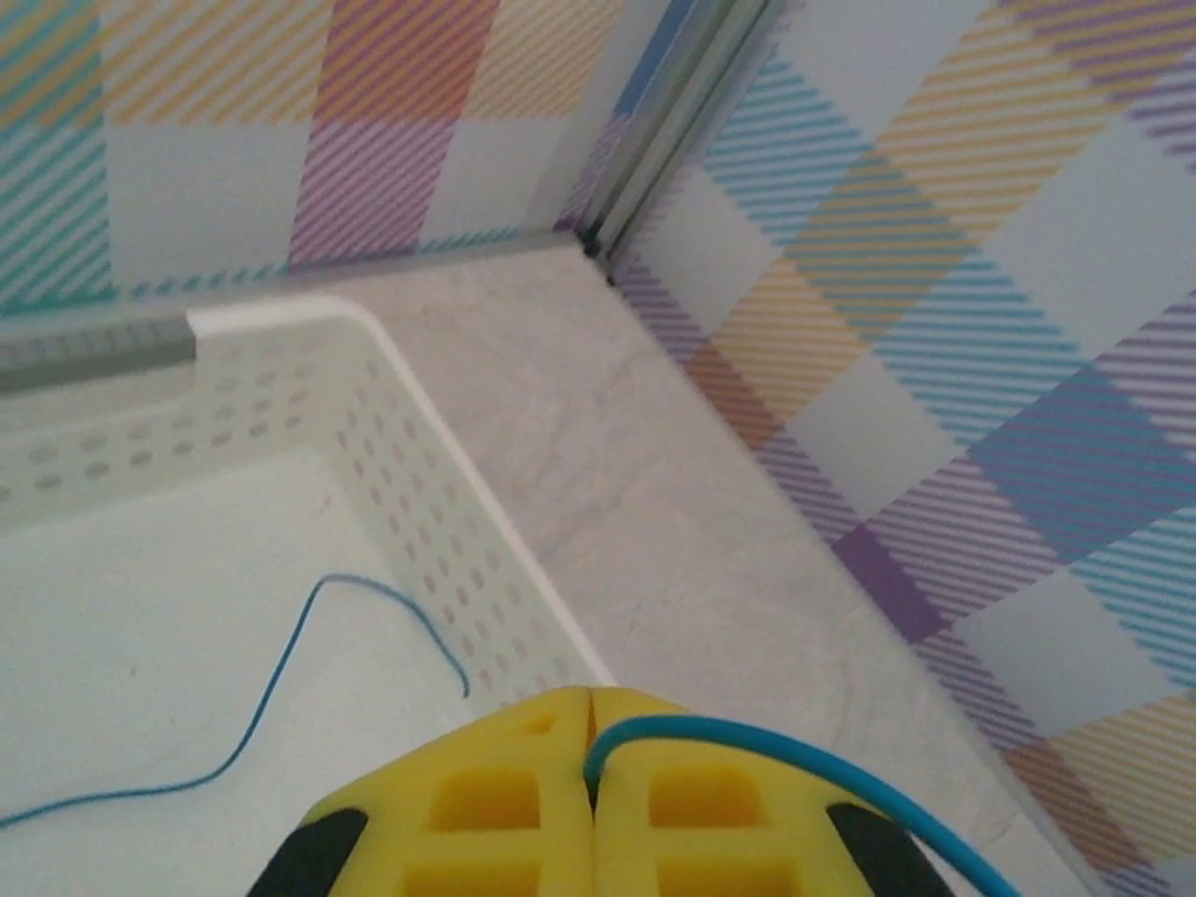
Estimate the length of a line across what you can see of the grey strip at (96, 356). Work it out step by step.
True size ≈ 1.5 cm
Edge pixels: (93, 329), (99, 377)
Apparent size = √((99 - 93)² + (377 - 329)²) = 48 px
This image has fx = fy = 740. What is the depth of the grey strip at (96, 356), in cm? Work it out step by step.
Depth = focal length · true size / apparent size = 740 · 1.5 / 48 = 23.1 cm
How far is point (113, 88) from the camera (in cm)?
27.6
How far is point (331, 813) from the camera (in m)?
0.063
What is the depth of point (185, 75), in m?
0.290
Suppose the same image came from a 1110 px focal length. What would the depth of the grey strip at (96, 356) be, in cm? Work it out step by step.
Depth = focal length · true size / apparent size = 1110 · 1.5 / 48 = 34.7 cm
